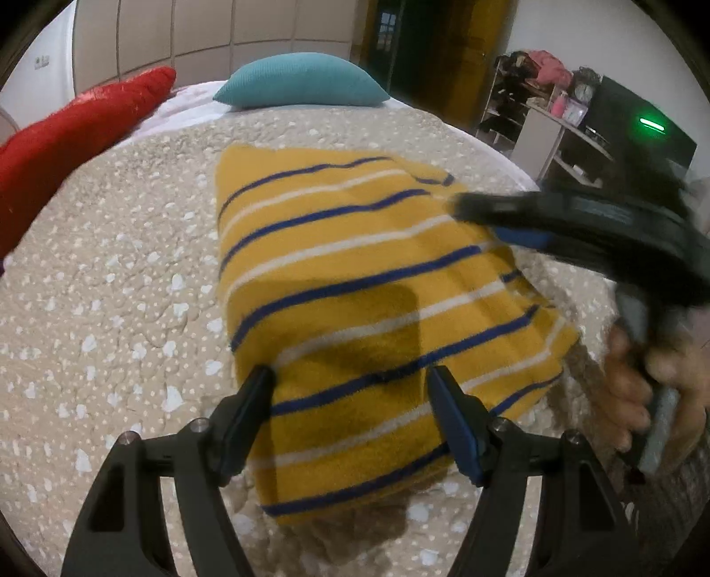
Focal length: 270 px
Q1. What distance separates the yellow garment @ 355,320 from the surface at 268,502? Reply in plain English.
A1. approx 0.091 m

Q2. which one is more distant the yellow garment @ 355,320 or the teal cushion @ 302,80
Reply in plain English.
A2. My answer is the teal cushion.

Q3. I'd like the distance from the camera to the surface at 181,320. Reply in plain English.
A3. Close to 0.162 m.

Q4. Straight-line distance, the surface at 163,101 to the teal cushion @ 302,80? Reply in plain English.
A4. It's about 0.605 m.

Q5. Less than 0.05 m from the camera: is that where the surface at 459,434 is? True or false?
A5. false

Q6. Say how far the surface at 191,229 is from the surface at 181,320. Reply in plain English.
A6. Around 0.101 m, point to point.

